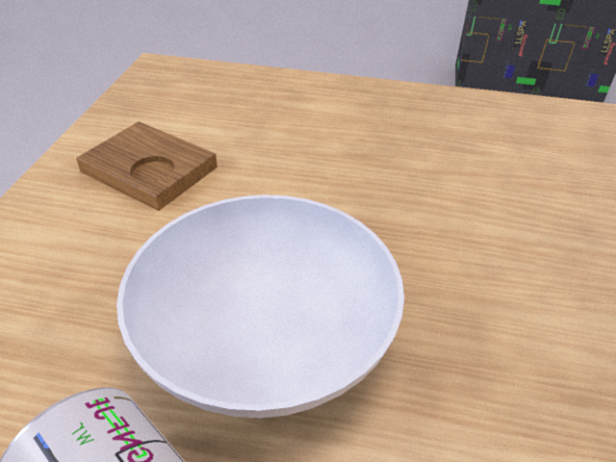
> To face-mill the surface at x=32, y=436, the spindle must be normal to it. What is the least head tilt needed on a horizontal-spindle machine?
Around 71°.
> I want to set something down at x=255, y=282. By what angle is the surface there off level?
Around 3°.
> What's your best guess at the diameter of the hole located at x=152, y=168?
Around 35 mm.
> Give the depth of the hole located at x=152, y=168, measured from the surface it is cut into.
Around 6 mm.
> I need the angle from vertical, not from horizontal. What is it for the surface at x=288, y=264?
Around 62°.
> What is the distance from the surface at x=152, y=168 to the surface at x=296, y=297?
Around 181 mm.
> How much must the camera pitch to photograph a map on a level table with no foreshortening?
Around 48°.
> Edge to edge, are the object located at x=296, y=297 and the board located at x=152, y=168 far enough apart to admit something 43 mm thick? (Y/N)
Y.
